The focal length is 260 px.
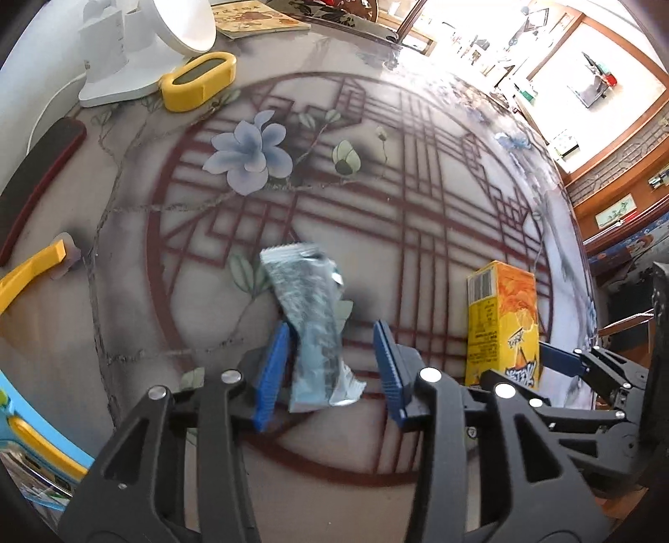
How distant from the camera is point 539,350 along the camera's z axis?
6.10 inches

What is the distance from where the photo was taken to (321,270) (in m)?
0.134

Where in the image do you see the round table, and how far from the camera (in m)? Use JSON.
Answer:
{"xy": [460, 125], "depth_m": 0.297}

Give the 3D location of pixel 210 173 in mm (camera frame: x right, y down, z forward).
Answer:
(-89, -65, 165)

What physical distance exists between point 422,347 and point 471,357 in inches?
1.81

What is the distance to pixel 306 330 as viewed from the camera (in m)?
0.126

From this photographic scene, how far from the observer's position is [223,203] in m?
0.161

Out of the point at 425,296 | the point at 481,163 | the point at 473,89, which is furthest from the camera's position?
the point at 473,89

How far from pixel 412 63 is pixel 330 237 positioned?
16.41 inches

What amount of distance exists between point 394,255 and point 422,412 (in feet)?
0.426

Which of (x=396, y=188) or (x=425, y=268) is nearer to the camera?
(x=425, y=268)

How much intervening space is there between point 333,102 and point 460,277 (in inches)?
8.28

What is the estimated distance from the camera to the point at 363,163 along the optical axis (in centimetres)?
20.8

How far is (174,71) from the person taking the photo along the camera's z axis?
0.168 m

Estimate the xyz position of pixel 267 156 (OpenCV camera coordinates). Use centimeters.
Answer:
(-5.0, -8.2, 18.4)

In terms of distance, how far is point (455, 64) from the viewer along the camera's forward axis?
8.385 ft

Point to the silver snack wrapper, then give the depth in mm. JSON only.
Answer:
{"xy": [305, 293], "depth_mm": 131}

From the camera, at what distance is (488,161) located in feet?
0.933
